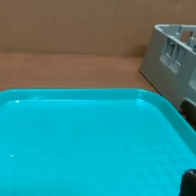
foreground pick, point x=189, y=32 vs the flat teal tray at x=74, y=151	flat teal tray at x=74, y=151
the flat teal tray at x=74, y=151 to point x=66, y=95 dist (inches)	4.9
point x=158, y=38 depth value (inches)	20.5
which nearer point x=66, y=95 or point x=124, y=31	point x=66, y=95
